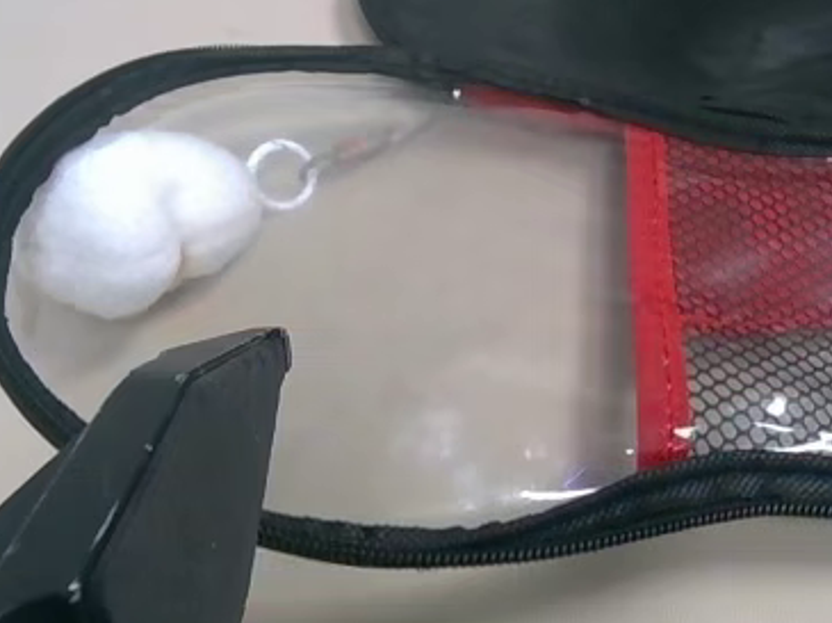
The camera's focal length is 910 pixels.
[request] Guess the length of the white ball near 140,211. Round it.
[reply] 5 cm.
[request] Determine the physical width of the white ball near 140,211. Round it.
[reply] 4 cm.
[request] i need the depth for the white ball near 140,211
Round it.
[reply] 20 cm.
